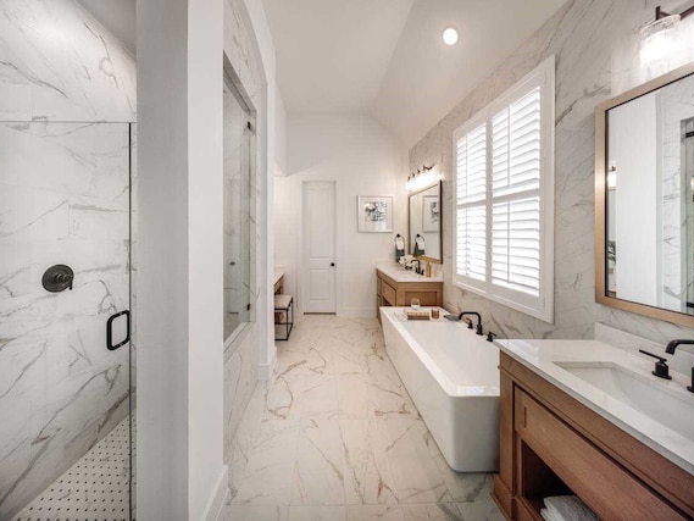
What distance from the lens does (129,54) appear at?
6.96ft

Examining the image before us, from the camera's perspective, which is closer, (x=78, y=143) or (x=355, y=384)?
(x=78, y=143)

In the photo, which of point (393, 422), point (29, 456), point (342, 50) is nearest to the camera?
point (29, 456)

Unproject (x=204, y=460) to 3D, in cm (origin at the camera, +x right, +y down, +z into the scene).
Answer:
(-59, 83, 124)

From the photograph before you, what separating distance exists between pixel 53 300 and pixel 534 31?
328 cm

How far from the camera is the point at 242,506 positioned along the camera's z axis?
1459mm

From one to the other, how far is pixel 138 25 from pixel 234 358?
1728 millimetres

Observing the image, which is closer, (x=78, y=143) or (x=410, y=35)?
(x=78, y=143)

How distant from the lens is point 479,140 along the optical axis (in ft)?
8.98

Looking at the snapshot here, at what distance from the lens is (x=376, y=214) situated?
200 inches

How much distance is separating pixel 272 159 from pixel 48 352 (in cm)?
228

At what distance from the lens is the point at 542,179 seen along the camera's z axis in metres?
1.97

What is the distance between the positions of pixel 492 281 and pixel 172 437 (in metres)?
2.41

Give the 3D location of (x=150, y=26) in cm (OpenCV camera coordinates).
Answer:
(-69, -81, 104)

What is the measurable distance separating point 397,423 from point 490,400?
30.0 inches

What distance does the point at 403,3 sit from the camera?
2661 millimetres

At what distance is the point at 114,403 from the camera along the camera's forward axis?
1822 millimetres

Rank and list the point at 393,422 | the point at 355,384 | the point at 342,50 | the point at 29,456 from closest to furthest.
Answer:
the point at 29,456 < the point at 393,422 < the point at 355,384 < the point at 342,50

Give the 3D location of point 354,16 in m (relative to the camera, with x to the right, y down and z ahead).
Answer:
(0.06, -2.26, 2.83)

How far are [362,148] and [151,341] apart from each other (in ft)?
15.2

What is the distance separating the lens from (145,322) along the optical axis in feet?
3.50

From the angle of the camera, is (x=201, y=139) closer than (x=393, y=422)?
Yes

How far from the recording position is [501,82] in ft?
7.86
